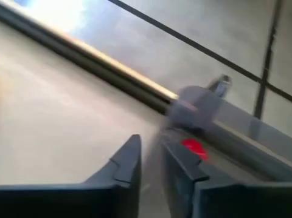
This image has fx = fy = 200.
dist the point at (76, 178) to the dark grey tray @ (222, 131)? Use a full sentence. In the real scene, the point at (76, 178) and the dark grey tray @ (222, 131) are separated by 7.4 inches, point to point.
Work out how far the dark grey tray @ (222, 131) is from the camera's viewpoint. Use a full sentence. Measured from the camera, the dark grey tray @ (222, 131) is 10.3 inches away.
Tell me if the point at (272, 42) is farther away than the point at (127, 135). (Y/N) Y
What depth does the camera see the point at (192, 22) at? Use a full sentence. The distance between the lens and the point at (192, 22) is 72.4 inches.
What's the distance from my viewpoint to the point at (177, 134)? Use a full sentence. The scene depth at the point at (177, 134) is 10.3 inches.
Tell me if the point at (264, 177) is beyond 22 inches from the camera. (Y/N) N
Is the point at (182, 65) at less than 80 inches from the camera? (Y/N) Y
